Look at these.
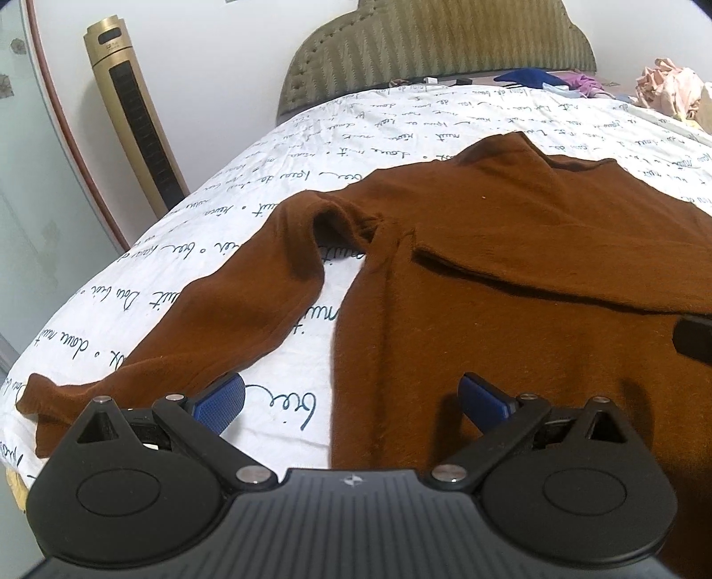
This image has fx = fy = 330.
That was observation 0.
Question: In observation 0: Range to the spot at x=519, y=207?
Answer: 10.5 in.

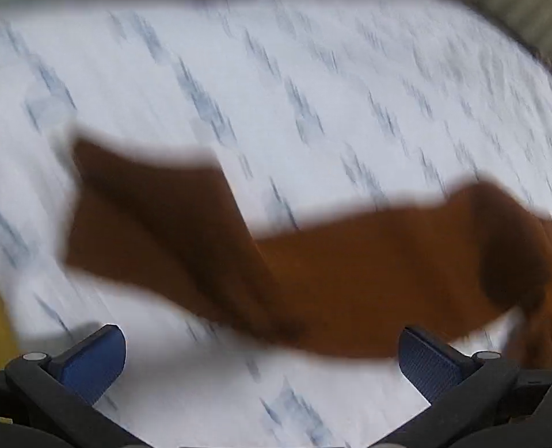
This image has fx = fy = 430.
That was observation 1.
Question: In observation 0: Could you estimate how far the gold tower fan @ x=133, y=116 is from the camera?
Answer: Roughly 26.5 in.

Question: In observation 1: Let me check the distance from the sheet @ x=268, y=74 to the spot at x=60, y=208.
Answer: Roughly 6.3 in in a straight line.

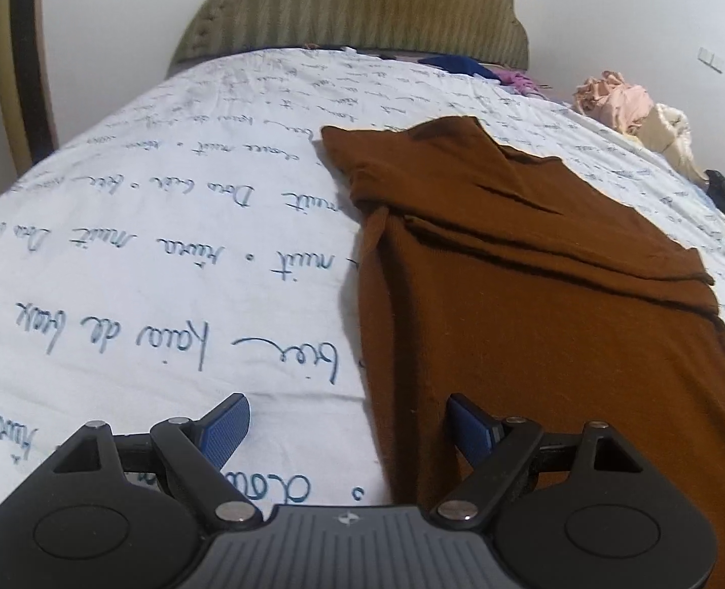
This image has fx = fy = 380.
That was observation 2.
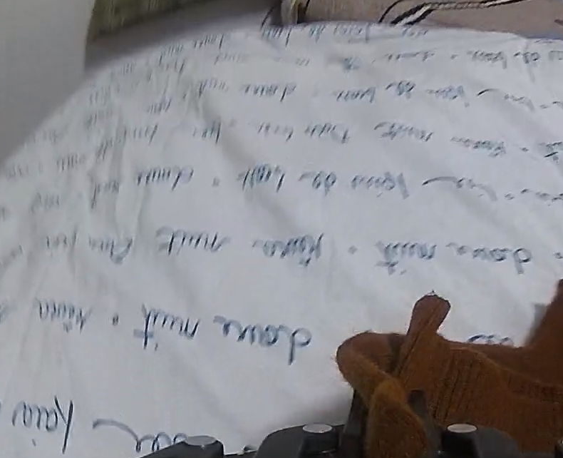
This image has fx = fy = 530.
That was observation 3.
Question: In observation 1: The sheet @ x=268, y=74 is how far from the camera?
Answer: It's about 10.3 in away.

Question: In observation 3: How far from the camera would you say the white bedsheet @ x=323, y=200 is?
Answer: I'd say 13.8 in.

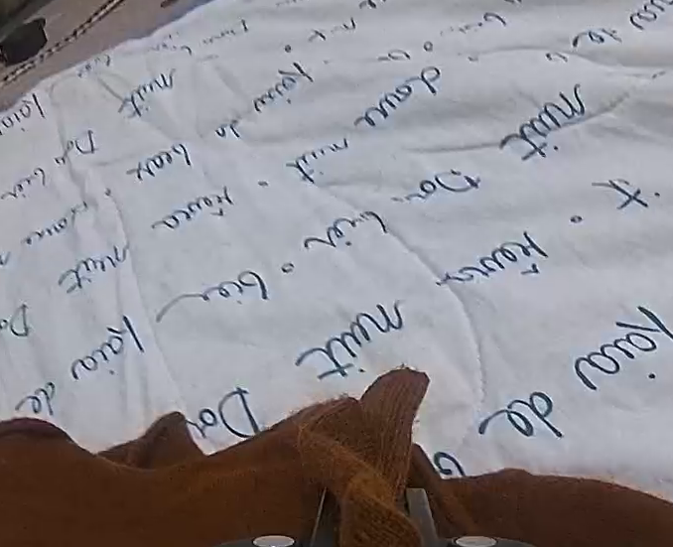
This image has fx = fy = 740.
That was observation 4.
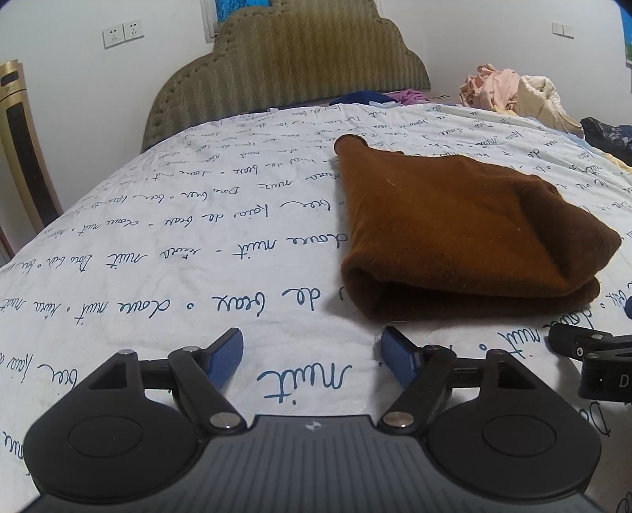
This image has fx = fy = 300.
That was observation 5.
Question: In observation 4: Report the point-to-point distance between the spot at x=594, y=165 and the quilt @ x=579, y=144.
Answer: 0.6 in

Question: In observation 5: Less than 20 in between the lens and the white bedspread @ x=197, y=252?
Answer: yes

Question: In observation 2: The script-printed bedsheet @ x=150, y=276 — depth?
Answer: I'd estimate 7.5 in.

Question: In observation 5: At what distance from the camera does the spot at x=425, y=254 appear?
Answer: 5.9 in, roughly.

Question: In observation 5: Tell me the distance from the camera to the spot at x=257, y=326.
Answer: Somewhere near 6.9 in.

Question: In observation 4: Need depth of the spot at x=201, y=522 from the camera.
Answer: Around 8.6 in.

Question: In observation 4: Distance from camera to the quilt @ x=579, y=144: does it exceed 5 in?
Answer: yes

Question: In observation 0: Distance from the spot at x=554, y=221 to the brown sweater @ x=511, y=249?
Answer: Best guess: 2.7 in.

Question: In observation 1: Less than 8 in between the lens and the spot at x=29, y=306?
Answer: yes

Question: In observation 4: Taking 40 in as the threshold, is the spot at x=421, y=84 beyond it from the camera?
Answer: no

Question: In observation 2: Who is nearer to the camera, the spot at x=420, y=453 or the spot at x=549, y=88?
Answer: The spot at x=420, y=453 is closer to the camera.

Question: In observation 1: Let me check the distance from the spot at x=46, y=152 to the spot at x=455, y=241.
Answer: About 9.7 in.

